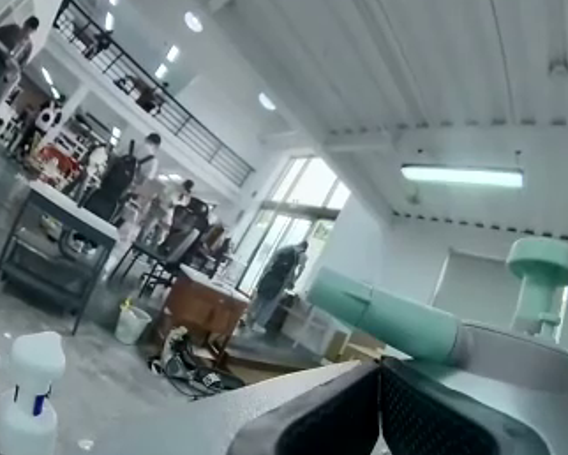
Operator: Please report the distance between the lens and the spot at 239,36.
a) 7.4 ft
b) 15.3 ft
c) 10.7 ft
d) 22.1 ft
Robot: a
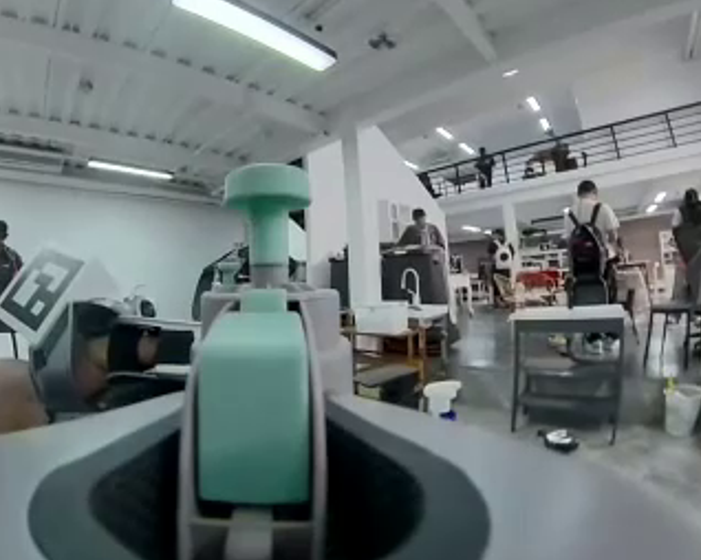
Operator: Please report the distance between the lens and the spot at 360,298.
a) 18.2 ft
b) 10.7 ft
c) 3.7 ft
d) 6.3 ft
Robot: b
